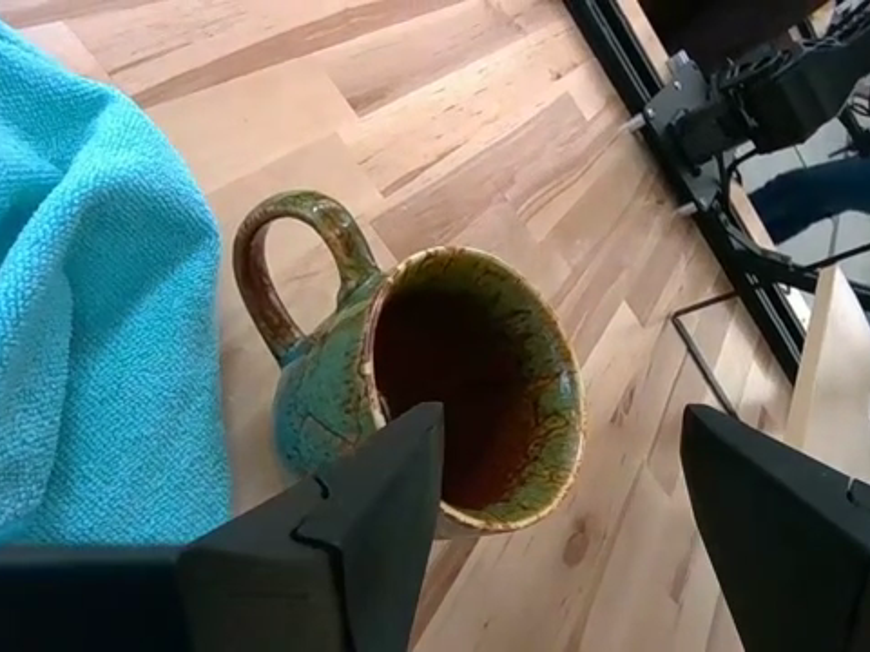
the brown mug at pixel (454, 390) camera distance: 269 millimeters
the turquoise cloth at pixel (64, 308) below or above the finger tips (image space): above
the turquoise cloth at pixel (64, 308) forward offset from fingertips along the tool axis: 94 millimeters
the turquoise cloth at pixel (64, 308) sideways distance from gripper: 168 millimeters left
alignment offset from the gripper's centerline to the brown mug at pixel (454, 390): 41 millimeters left, then 62 millimeters down
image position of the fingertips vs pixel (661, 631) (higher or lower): higher
